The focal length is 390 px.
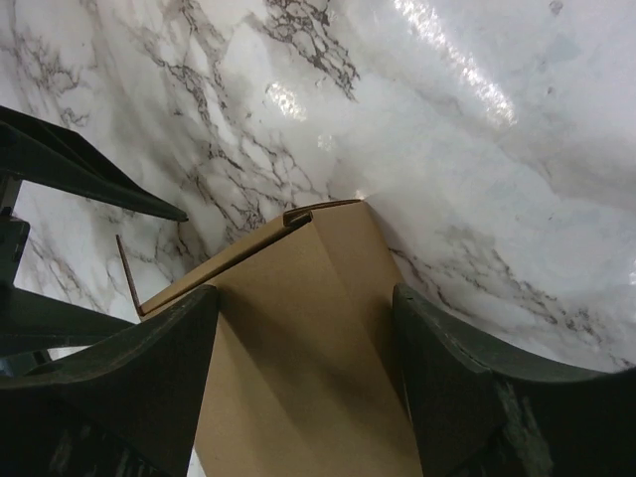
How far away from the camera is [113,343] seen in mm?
91

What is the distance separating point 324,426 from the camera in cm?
13.6

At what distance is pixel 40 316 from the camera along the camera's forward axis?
0.188 metres

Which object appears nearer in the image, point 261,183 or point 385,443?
point 385,443

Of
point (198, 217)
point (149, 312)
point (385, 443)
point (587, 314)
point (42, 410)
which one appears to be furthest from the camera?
point (198, 217)

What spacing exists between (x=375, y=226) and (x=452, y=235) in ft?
0.111

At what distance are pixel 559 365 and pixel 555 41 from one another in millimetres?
120

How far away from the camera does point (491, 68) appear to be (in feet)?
0.485

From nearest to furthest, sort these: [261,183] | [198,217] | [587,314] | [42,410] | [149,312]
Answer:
[42,410]
[587,314]
[149,312]
[261,183]
[198,217]

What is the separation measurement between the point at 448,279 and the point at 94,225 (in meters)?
0.261

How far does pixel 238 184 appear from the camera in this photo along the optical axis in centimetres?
21.9

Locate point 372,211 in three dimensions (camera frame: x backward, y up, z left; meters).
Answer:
(-0.182, 0.014, -0.024)

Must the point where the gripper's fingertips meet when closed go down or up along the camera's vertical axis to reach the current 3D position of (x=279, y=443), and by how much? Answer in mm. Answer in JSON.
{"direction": "down", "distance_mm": 57}

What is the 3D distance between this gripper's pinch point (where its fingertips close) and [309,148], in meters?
0.078

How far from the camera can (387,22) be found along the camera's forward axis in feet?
0.537

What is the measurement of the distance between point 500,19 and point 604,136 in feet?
0.187

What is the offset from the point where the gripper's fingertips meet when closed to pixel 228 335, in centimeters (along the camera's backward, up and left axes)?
(-0.1, -1.7, 3.0)

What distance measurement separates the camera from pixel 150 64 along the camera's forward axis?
0.236 meters

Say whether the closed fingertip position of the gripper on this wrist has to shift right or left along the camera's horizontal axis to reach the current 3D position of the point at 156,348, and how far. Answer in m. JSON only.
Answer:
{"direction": "left", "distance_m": 0.032}

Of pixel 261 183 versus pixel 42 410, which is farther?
pixel 261 183

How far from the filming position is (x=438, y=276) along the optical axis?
6.79 inches

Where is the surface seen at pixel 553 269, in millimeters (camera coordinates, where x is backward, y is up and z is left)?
(-150, -11, -90)

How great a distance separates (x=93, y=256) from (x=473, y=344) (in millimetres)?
303

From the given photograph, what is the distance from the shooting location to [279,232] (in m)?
0.133

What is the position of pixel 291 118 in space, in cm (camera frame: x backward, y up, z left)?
(-19.5, 6.1, 1.4)

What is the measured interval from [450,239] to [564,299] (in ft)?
0.159

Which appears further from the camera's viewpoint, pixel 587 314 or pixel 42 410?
pixel 587 314
